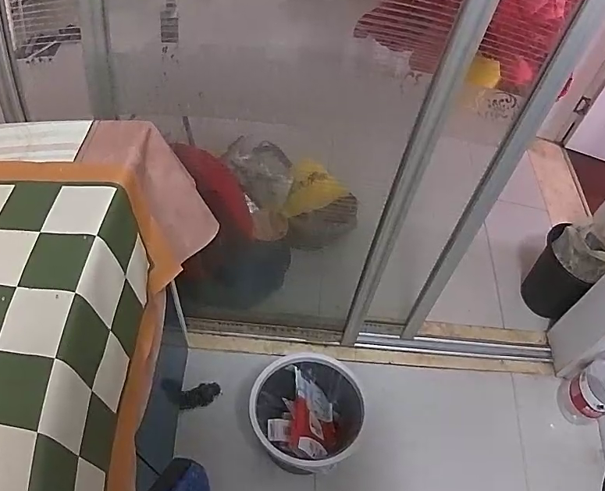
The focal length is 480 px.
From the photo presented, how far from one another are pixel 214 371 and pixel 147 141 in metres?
0.752

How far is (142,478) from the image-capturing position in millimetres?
735

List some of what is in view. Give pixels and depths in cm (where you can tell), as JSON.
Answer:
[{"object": "round white plastic waste bucket", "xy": [307, 411], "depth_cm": 94.5}, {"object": "black waste bin", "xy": [564, 272], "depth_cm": 128.2}, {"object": "frosted glass sliding door", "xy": [274, 65]}]

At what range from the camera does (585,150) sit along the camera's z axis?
2.132m

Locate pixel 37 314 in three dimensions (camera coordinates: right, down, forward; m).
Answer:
(-0.280, 0.058, 0.445)

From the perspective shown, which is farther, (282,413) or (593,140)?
(593,140)

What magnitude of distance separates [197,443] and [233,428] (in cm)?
10.0

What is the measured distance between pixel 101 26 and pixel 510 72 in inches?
25.13

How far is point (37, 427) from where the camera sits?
37.7 centimetres

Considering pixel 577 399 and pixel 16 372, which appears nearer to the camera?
pixel 16 372

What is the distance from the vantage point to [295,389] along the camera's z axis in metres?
0.960

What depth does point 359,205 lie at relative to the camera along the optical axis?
918 millimetres

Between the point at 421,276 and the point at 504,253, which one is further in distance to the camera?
the point at 504,253

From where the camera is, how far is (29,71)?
69.0 centimetres

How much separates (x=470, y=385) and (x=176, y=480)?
1327 mm

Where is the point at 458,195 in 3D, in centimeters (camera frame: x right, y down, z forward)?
(30.4, -10.4, 91.4)

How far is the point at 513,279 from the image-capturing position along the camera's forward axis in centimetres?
154.9

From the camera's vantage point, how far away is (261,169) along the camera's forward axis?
0.864m
